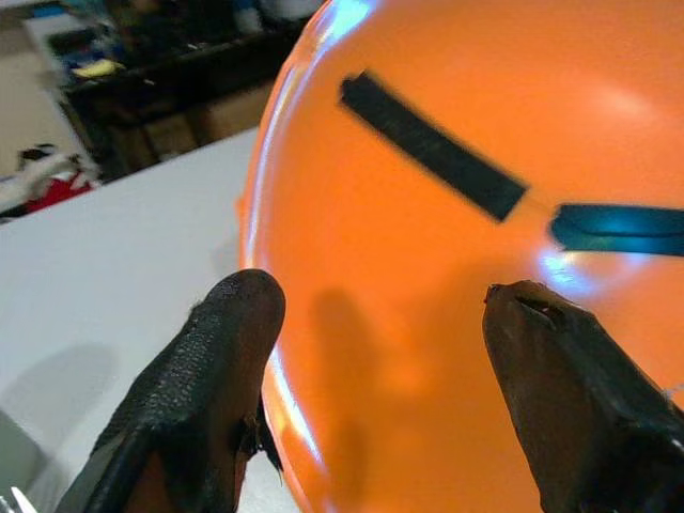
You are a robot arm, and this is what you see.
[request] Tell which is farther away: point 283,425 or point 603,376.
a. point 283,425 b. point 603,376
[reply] a
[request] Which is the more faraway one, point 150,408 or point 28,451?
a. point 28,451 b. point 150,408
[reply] a
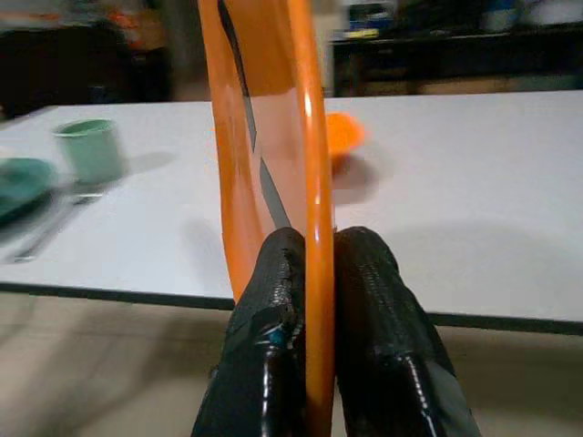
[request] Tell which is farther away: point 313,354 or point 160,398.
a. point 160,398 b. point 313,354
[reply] a
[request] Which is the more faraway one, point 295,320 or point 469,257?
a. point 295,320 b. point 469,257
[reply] b
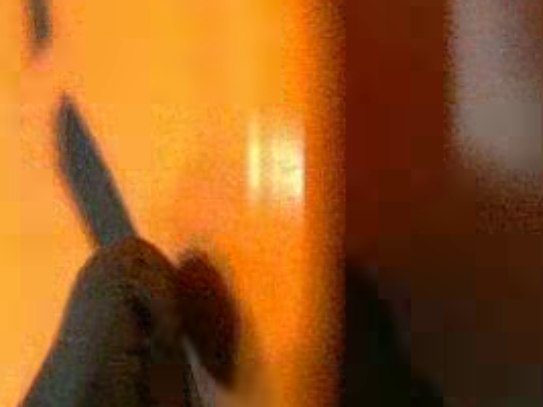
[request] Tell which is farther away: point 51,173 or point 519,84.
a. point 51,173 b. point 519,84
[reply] a
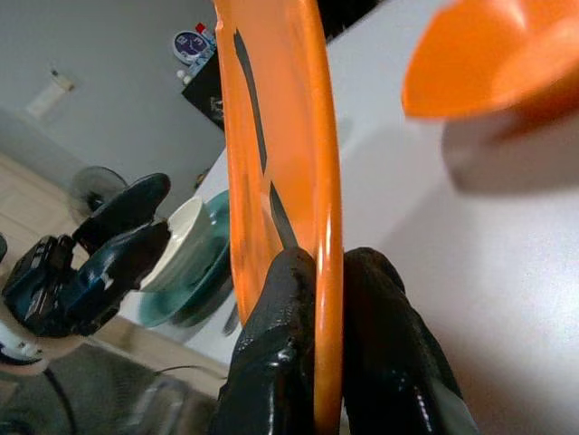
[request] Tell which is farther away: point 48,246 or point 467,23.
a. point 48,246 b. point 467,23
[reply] b
